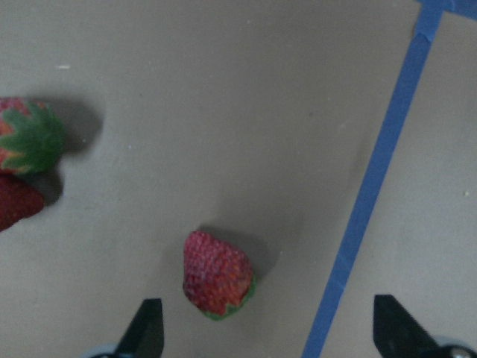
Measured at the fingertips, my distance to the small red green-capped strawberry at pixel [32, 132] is 12.2 cm.
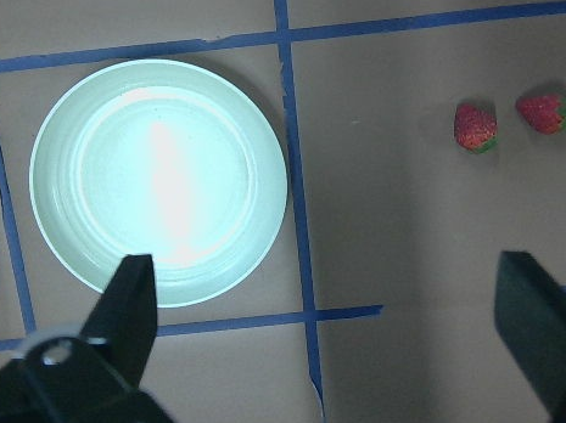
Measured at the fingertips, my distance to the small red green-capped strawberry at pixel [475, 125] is 30.6 cm.
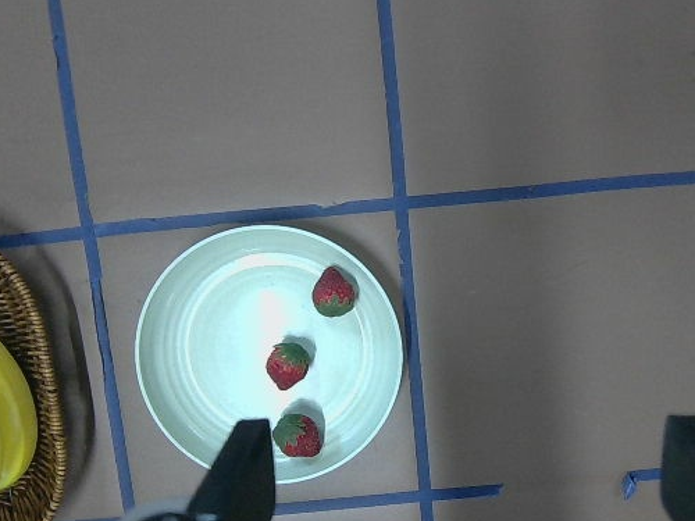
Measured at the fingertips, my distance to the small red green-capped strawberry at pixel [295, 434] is 35.0 cm.
